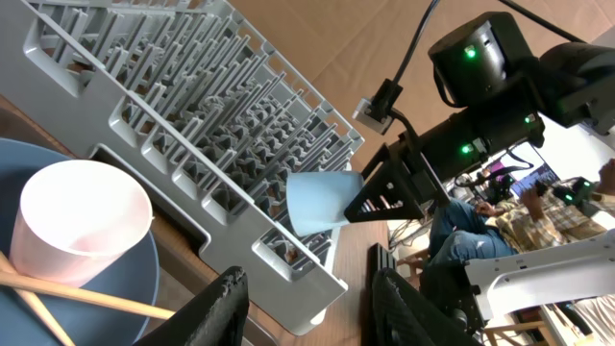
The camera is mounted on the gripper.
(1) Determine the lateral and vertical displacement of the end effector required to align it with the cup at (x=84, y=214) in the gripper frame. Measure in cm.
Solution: Aligning the claw with the cup at (x=84, y=214) in the gripper frame takes 16.9 cm to the left and 5.8 cm down.
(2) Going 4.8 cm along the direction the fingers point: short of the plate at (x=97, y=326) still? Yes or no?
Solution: yes
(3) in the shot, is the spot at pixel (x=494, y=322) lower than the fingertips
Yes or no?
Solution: Yes.
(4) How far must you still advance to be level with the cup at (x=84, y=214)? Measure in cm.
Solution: Roughly 12.4 cm.
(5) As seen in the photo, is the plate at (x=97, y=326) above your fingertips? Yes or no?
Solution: No.
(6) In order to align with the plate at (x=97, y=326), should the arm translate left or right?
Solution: left
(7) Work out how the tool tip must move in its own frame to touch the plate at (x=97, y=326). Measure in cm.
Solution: Go 15.9 cm to the left, 13.4 cm down and 8.7 cm forward.
